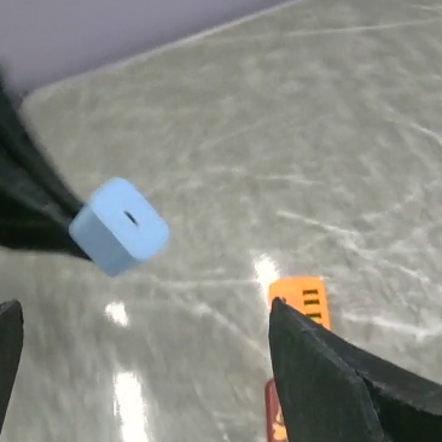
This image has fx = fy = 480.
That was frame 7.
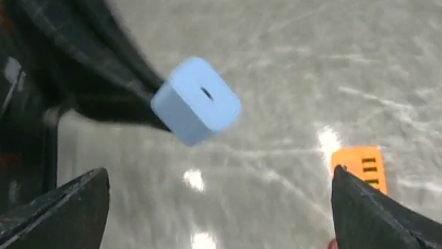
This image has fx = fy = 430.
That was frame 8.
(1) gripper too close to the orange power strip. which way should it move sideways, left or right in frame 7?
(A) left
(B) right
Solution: (A)
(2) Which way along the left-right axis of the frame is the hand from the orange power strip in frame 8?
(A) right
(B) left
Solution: (B)
